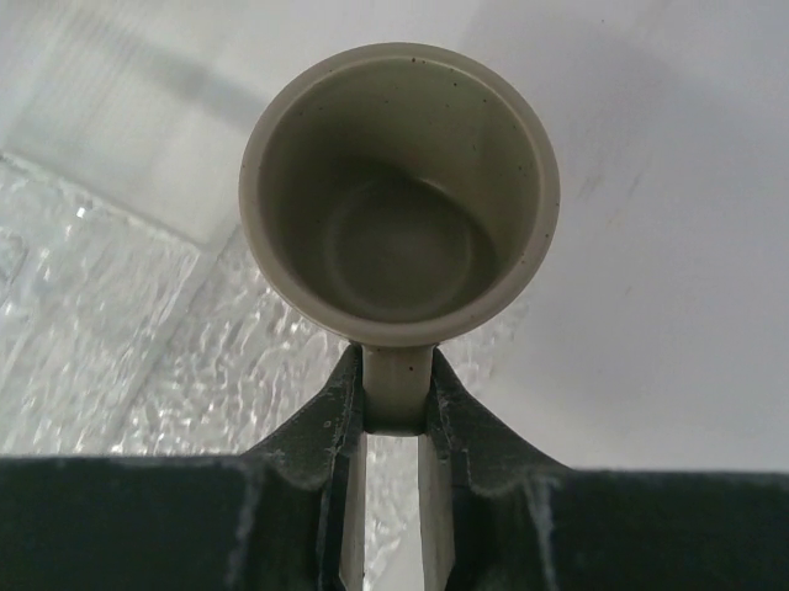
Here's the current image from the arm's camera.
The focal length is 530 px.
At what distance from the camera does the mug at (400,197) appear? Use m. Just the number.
0.146

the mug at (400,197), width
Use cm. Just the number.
6.2

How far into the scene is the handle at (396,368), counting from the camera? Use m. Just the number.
0.113

